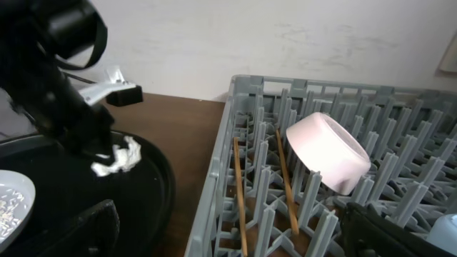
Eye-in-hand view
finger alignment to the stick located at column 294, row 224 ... Right by 3 in, down by 6 in.
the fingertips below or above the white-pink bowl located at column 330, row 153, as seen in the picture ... Below.
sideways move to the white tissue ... Left by 6 in.
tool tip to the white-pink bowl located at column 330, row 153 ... 9 in.
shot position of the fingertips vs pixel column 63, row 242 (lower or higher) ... Higher.
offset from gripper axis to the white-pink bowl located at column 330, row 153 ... Right by 5 in, down by 3 in.
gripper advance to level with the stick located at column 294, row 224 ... 5 in.
